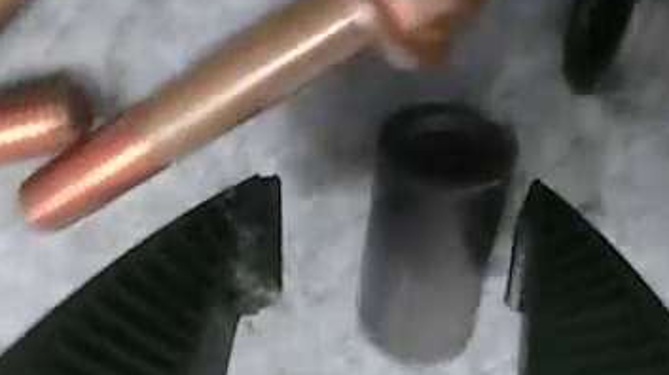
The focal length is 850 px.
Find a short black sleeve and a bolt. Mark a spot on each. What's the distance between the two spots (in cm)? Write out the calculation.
Short black sleeve: at (433, 226), depth ≈ 11.2 cm
Bolt: at (290, 55), depth ≈ 10.4 cm
Gap across the image ≈ 2.9 cm
Depth gap = 11.2 − 10.4 = 0.8 cm
Total distance = √(gap across the image² + depth gap²) = √(2.9² + 0.8²) = 3.0 cm
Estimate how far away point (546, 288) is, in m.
0.101
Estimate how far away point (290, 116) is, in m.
0.123
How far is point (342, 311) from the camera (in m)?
0.143
